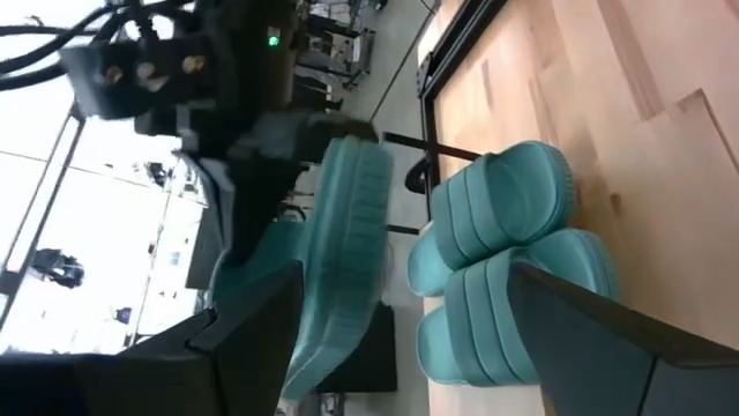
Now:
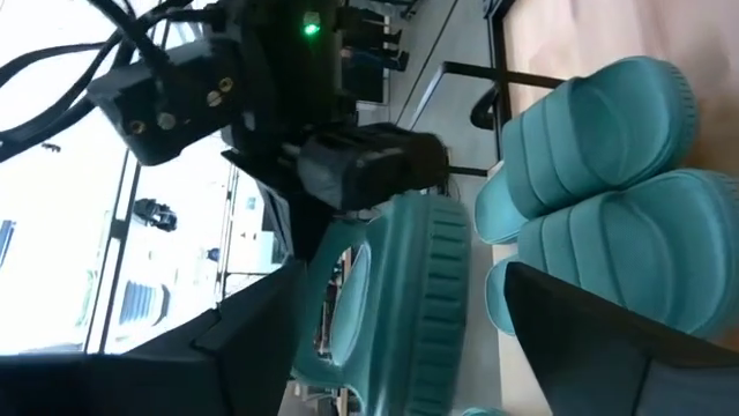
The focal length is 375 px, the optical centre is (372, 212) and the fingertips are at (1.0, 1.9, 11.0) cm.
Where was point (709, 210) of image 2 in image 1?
[585, 260]
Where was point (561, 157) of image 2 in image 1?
[479, 217]
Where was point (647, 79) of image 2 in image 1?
[540, 159]
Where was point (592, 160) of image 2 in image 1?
[503, 220]
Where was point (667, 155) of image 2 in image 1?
[556, 217]
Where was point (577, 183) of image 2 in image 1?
[492, 238]
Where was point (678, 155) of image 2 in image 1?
[564, 218]
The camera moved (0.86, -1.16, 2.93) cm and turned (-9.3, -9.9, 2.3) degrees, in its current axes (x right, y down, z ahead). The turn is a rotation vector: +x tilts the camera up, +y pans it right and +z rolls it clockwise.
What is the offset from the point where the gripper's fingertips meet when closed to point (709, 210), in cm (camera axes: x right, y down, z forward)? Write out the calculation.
Same point in image 1: (585, 260)
Lens distortion: small
Corrected for the turn = (585, 260) rotated by (9.3, 9.9, -2.3) degrees = (680, 190)
Shift in x = 680 − 709 = -29 px
Pixels from centre = 680 − 372 = 308 px
Depth = (focal length × move right − pixels from centre × move ahead) / shift = (375 × 0.86 − 308 × 2.93) / (-29) = (322.5 − 902.44) / (-29) = -579.94 / (-29) = 20.0 cm
Right of the camera ≈ 18.2 cm
Down from the camera ≈ -0.1 cm
From the fingertips = (right, down, depth) − fingertips = (18.2, -0.1, 20.0) − (1.0, 1.9, 11.0) = (17.2, -2.0, 9.0) cm
Would closing now pinch that exact spot? no
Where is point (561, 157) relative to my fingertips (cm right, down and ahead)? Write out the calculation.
Same point in image 1: (479, 217)
Lens distortion: small
Corrected for the turn = (479, 217) rotated by (9.3, 9.9, -2.3) degrees = (554, 148)
Shift in y = 148 − 157 = -9 px, too small to triangulate
Depth by eye ≈ 27.3 cm
Right of the camera = (x − centre x) × depth / focal length = (561 − 372) × 27.3 / 375 = 13.8 cm
Down from the camera = (y − centre y) × depth / focal length = (157 − 212) × 27.3 / 375 = -4.0 cm
From the fingertips = (right, down, depth) − fingertips = (13.8, -4.0, 27.3) − (1.0, 1.9, 11.0) = (12.8, -5.9, 16.3) cm
Would closing now pinch that exact spot? no
